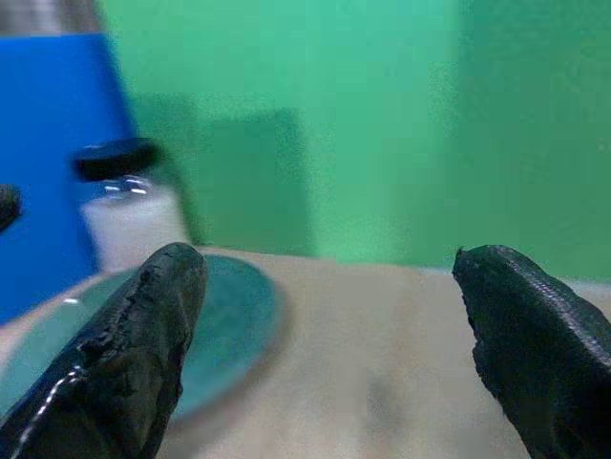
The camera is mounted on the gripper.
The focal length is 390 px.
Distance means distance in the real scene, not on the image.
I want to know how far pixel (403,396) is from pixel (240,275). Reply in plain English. distance from pixel (403,396) to pixel (240,275) is roughly 216 mm
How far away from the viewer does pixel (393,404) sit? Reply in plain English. The distance between the lens and pixel (393,404) is 274 mm.
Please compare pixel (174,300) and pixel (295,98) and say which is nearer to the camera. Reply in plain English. Between pixel (174,300) and pixel (295,98), the lens is nearest to pixel (174,300).
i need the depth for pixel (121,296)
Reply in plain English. Pixel (121,296) sits 73 mm from the camera.
